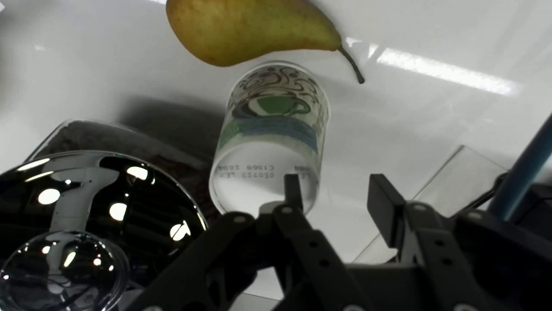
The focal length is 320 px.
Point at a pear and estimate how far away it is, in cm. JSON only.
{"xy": [229, 30], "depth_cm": 19.2}
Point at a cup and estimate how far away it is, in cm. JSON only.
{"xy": [273, 134], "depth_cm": 16.6}
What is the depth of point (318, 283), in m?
0.079
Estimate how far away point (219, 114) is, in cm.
28.1
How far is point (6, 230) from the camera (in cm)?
14.5
